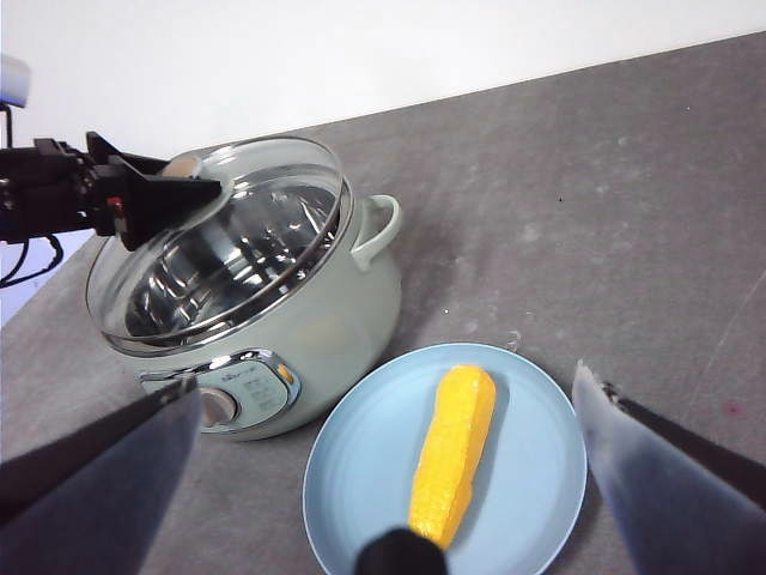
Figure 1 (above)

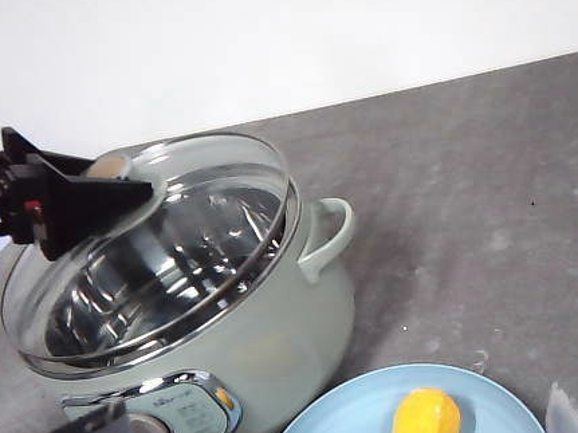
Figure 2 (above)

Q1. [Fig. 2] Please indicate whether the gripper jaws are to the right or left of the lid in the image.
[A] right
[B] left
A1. [A] right

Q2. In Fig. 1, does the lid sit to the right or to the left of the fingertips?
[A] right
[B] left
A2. [B] left

